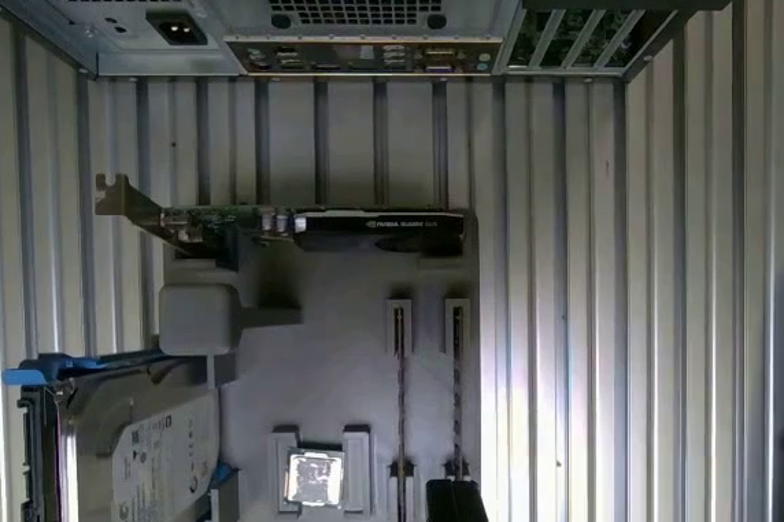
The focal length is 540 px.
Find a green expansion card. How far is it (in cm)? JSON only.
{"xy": [318, 229], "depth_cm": 27.6}
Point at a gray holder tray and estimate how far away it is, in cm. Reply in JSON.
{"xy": [332, 351], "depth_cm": 35.3}
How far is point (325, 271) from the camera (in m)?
0.350
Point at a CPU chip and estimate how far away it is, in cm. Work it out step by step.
Location: (315, 477)
Edge pixels: (285, 476), (343, 479)
Apparent size = √((343 - 285)² + (479 - 476)²) = 58 px
Actual size ≈ 3.7 cm
Depth = focal length × actual size / apparent size = 540 × 3.7 / 58 = 34.4 cm
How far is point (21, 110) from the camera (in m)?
0.351
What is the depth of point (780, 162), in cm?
35.9
